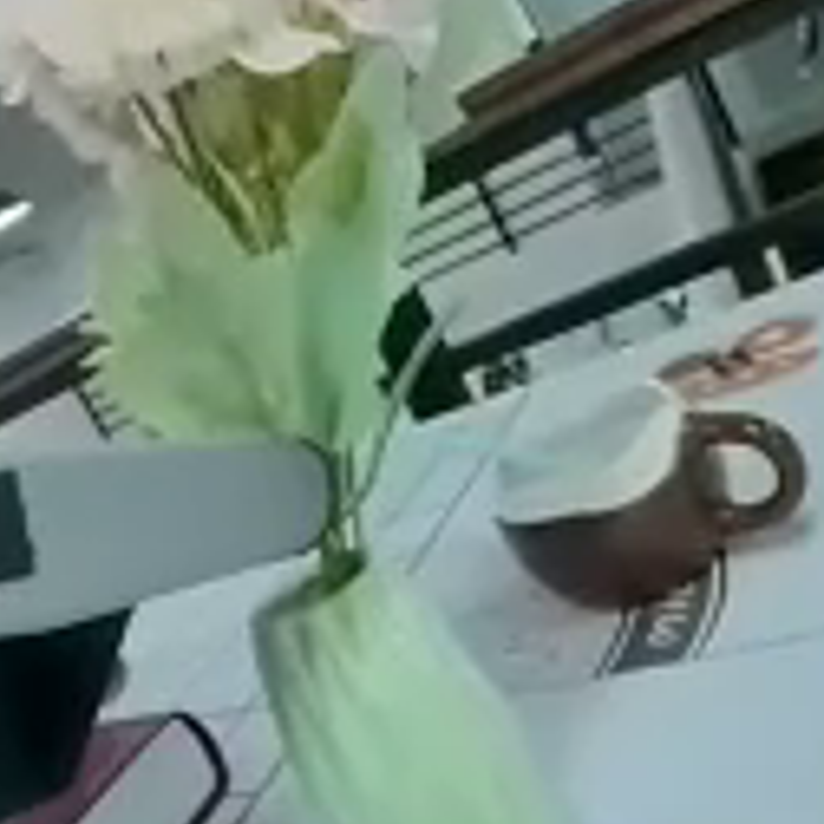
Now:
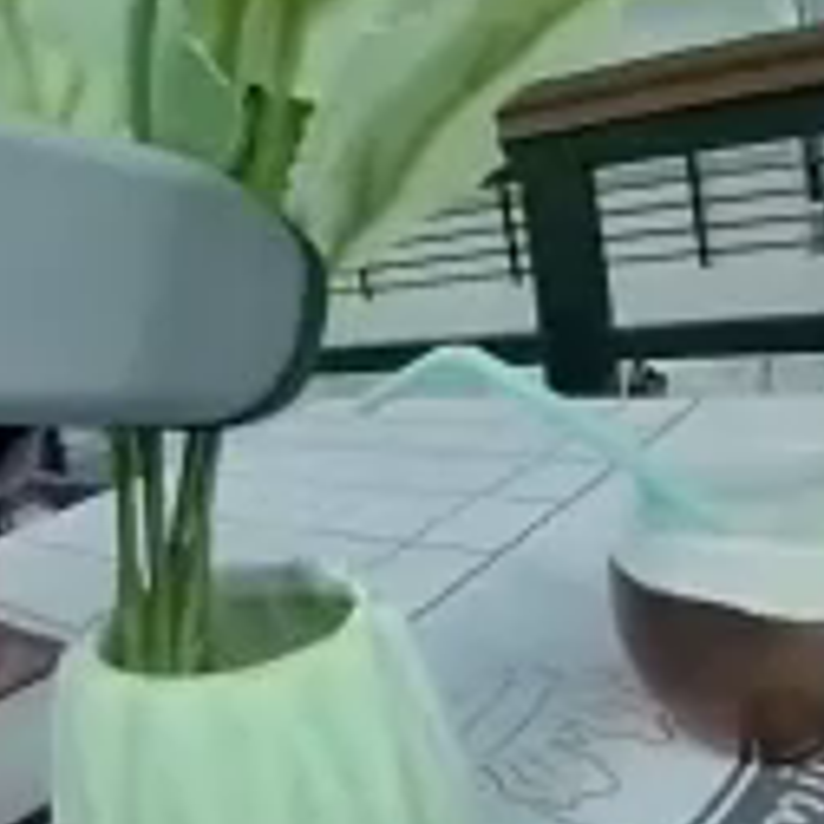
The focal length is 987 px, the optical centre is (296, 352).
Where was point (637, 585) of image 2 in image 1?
[513, 525]
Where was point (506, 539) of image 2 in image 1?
[436, 520]
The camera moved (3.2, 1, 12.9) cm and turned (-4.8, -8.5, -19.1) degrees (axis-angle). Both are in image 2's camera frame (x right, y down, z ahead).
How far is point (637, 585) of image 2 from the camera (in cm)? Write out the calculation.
In image 1: (513, 525)
Lens distortion: too large to triangulate
Depth ≈ 25.9 cm
